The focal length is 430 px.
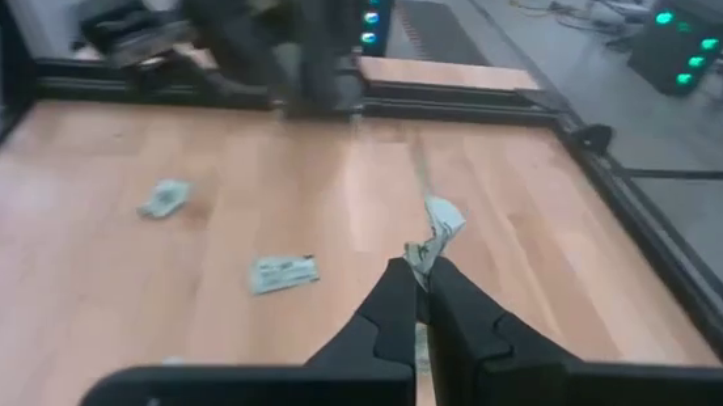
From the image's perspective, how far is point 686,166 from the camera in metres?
2.35

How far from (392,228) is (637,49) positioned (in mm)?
3680

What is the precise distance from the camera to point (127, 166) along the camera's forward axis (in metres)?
0.47

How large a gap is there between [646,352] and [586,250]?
0.12 m

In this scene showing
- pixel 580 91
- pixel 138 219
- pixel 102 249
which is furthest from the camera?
pixel 580 91

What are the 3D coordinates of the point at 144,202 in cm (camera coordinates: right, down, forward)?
(-22.1, -0.1, 43.7)

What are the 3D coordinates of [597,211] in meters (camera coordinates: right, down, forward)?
(0.299, 0.011, 0.527)

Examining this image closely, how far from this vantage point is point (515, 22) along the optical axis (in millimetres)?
3567

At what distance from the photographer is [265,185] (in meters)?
0.48

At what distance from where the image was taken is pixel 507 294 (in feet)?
1.36

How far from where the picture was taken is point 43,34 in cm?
54.0

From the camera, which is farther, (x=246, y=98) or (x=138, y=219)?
(x=246, y=98)

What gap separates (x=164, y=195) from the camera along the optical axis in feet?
1.46

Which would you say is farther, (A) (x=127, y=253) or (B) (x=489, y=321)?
(A) (x=127, y=253)

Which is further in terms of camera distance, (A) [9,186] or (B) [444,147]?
(B) [444,147]

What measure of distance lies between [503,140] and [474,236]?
213 mm

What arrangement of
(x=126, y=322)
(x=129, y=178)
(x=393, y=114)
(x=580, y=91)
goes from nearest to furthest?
(x=126, y=322) < (x=129, y=178) < (x=393, y=114) < (x=580, y=91)

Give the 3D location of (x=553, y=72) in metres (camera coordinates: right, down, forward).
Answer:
(1.362, -0.923, 2.985)

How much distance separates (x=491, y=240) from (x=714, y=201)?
7.900ft

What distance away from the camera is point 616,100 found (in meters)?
2.82

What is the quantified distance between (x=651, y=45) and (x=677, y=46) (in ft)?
0.61

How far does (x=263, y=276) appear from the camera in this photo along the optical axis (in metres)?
0.39

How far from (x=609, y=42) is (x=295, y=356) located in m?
4.15
